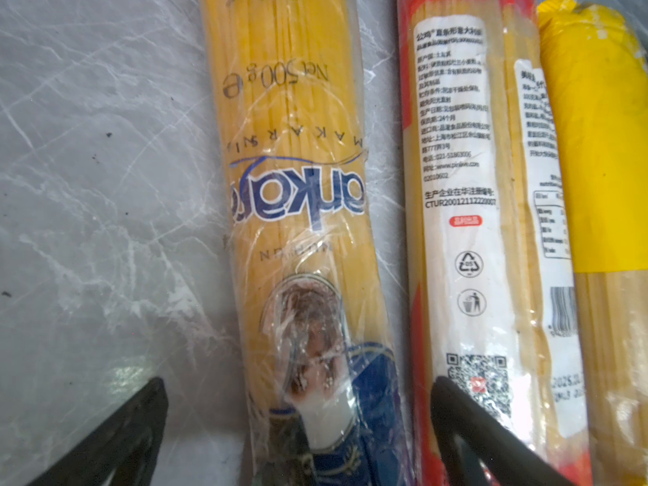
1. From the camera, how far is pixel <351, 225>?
That's 110 millimeters.
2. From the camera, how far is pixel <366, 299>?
That's 109 millimeters.
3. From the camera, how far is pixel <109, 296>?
That's 109 millimeters.
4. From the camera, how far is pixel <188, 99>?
That's 126 millimeters.
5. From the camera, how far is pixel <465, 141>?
That's 131 millimeters.
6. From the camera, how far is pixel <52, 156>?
That's 107 millimeters.
